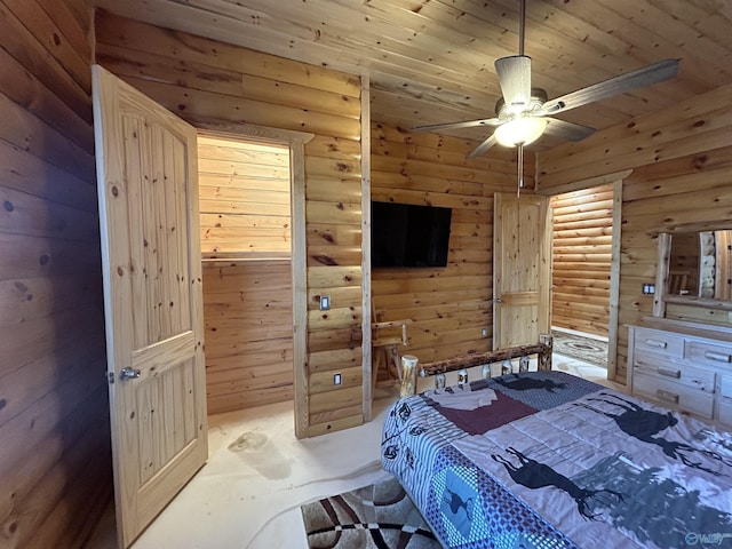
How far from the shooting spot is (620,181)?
11.9ft

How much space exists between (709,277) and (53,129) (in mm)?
4888

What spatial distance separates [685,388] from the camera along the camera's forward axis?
2697 mm

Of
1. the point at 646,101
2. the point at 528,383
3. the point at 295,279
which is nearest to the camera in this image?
the point at 528,383

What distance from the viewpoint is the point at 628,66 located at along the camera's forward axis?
2553mm

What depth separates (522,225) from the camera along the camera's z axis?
4312 millimetres

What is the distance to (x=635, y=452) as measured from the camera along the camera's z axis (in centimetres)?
129

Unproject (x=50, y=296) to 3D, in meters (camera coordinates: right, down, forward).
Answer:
(-1.45, 0.10, 1.46)

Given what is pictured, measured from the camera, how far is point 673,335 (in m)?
2.77

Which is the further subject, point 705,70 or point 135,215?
point 705,70

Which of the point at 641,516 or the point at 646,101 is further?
the point at 646,101

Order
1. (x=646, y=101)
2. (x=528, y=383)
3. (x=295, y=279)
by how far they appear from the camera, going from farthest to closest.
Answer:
(x=646, y=101)
(x=295, y=279)
(x=528, y=383)

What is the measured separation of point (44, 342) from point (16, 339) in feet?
0.60

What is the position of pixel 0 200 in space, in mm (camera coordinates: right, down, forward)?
(-1349, -272, 1172)

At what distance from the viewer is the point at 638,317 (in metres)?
3.48

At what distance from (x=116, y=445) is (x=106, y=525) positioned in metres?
0.59

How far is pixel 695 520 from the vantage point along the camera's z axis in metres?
0.96

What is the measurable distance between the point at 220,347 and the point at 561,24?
3.67m

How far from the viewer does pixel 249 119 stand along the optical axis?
231 centimetres

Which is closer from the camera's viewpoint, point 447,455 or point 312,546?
point 447,455

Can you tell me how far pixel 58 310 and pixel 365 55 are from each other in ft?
8.13

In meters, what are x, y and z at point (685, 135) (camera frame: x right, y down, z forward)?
(3.12, -1.36, 3.10)

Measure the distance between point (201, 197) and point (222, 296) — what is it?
3.12 ft
